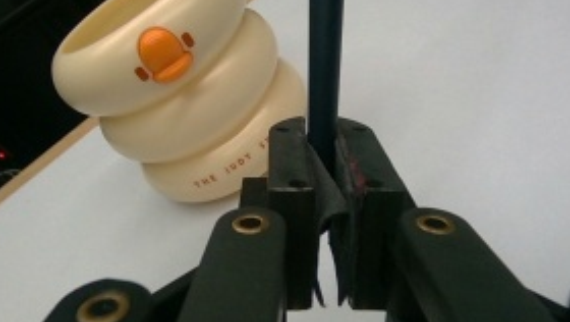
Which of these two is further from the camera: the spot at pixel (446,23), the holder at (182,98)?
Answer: spot at pixel (446,23)
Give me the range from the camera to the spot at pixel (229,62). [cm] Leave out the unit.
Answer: 19.1
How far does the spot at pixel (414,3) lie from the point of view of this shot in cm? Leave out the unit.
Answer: 27.4
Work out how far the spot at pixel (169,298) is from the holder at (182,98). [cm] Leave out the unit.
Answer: 13.1
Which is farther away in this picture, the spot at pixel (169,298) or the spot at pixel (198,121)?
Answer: spot at pixel (198,121)
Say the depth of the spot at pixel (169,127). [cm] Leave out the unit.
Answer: 19.1
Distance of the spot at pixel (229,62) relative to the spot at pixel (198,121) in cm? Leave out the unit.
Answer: 2.9
